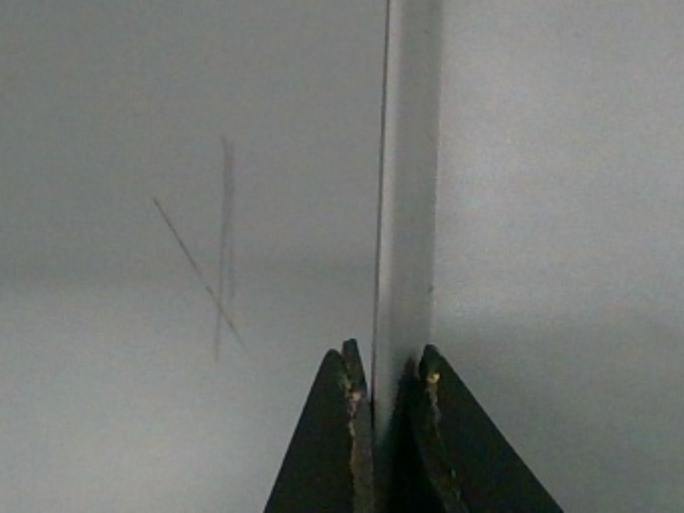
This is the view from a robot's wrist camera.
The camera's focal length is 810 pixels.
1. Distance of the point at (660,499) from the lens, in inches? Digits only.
4.2
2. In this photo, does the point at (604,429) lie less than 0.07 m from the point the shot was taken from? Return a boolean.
false
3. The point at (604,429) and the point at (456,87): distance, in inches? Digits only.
1.9
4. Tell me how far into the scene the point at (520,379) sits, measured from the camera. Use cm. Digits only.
10.7
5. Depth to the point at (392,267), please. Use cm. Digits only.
9.9
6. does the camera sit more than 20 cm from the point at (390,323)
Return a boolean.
false
